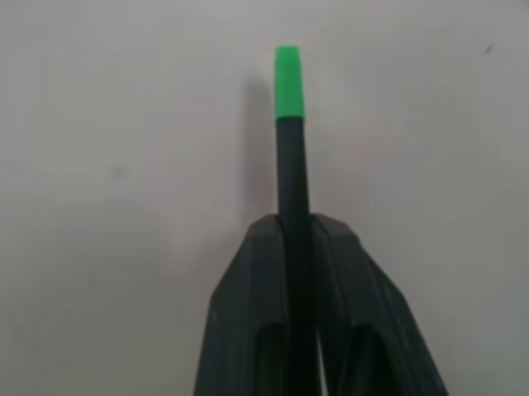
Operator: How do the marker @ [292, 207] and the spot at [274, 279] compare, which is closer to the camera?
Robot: the spot at [274, 279]
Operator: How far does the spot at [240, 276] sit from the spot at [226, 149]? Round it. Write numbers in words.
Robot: three inches
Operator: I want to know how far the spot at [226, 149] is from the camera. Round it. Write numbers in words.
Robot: five inches
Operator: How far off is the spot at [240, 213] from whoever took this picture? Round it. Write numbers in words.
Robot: five inches
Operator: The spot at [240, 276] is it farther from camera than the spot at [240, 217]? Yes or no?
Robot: no
